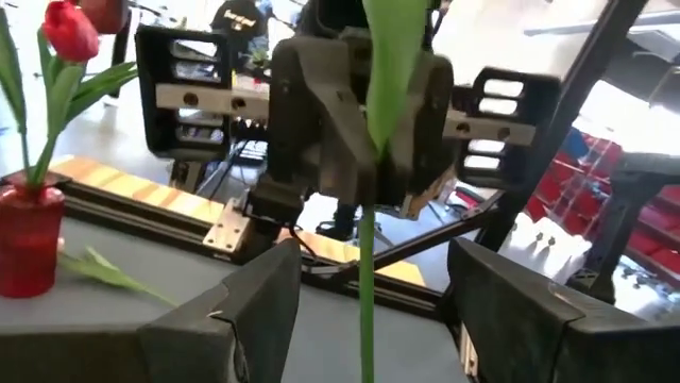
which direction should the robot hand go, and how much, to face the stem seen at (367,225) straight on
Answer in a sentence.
The move is 0.2 cm left and 0.8 cm up.
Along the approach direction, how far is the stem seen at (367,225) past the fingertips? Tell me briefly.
Roughly 0.6 cm.
